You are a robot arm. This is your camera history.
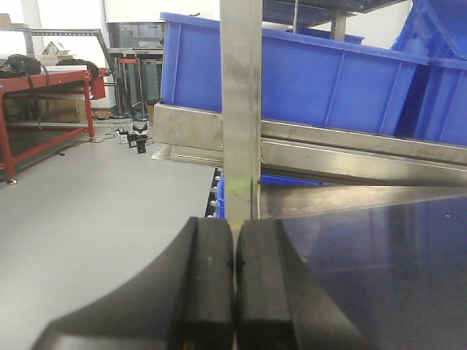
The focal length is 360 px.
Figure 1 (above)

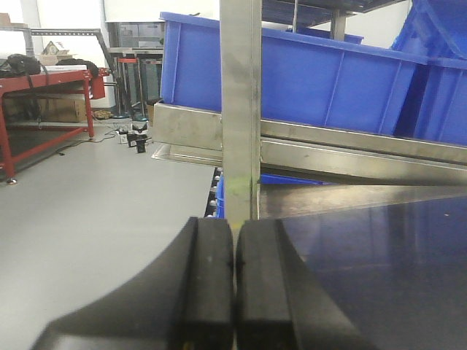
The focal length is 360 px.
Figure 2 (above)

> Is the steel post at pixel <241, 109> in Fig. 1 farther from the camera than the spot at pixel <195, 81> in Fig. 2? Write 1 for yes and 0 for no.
0
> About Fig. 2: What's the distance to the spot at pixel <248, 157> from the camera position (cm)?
60.6 centimeters.
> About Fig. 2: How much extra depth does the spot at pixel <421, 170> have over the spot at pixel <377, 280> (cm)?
27.0 centimeters.
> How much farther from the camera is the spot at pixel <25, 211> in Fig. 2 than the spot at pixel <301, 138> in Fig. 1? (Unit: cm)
167.8 centimeters.
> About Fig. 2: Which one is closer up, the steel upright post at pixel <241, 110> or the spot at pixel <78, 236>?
The steel upright post at pixel <241, 110>.
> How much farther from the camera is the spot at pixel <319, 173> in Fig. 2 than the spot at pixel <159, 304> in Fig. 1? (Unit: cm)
55.7 centimeters.
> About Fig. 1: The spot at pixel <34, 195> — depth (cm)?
257.3 centimeters.
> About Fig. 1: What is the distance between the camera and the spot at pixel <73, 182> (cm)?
279.7 centimeters.
